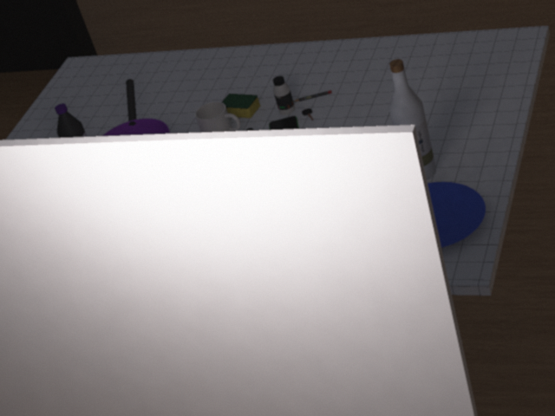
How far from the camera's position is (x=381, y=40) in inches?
129.33

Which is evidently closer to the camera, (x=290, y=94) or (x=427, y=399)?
(x=427, y=399)

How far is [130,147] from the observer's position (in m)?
2.03

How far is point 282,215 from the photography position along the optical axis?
203.2 centimetres

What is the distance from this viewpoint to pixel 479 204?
8.508 ft

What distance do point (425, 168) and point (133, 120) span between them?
79.3 cm

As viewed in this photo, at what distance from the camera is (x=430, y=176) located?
2.73 m

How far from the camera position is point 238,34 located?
5217mm

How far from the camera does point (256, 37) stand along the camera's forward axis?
16.904 feet

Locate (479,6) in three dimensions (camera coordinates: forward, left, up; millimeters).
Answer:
(4888, -830, 830)

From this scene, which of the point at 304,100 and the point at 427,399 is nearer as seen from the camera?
the point at 427,399

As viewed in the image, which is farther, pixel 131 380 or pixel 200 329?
pixel 131 380

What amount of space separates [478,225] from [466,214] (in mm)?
62

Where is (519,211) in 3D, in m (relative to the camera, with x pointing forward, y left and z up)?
(3.796, -0.775, -0.010)

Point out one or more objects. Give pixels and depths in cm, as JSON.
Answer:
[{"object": "sponge", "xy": [242, 105], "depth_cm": 312.4}]

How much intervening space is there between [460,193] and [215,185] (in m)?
0.80

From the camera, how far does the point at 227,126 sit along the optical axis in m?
3.06

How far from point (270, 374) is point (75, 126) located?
1.00 metres
